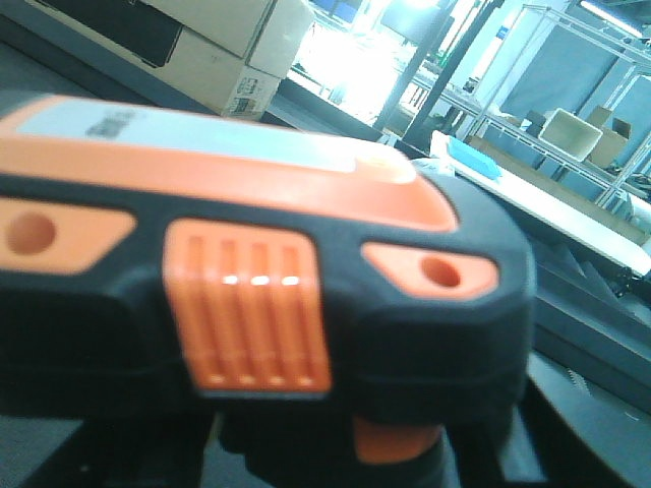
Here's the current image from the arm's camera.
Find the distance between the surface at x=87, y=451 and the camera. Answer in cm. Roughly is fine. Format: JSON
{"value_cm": 8}
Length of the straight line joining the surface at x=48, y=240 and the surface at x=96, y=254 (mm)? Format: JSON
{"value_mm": 8}
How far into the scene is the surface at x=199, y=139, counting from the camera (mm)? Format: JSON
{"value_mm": 83}
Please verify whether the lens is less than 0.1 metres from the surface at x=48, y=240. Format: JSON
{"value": true}
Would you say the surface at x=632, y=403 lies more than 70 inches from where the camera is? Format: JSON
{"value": false}
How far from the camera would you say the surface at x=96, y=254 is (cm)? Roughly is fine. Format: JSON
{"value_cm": 6}
